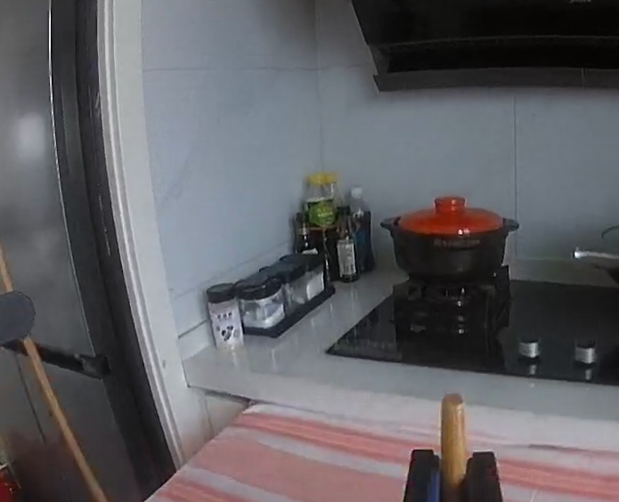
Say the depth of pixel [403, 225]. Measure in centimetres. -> I'd say 96.7 cm.
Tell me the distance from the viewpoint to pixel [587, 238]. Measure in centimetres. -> I'd estimate 109.2 cm.
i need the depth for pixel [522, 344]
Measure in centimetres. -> Roughly 78.0 cm.
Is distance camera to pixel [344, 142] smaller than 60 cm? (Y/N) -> N
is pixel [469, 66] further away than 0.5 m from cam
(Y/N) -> Y
